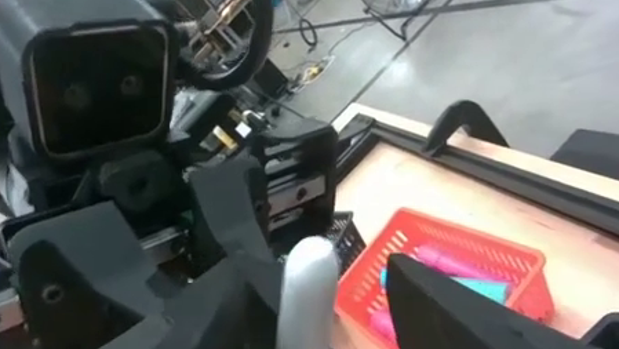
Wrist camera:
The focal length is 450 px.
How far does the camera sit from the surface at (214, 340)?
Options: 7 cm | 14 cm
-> 7 cm
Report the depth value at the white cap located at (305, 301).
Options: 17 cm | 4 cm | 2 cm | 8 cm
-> 8 cm
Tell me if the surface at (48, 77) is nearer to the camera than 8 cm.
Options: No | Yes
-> No
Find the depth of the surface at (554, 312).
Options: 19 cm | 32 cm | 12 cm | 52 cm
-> 32 cm
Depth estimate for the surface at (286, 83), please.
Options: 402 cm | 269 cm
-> 402 cm
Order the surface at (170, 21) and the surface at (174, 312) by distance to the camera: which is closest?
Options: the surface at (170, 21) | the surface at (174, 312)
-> the surface at (174, 312)
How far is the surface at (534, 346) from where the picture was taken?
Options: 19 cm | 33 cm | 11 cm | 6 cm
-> 6 cm
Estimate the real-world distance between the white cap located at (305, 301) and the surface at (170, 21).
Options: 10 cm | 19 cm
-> 10 cm
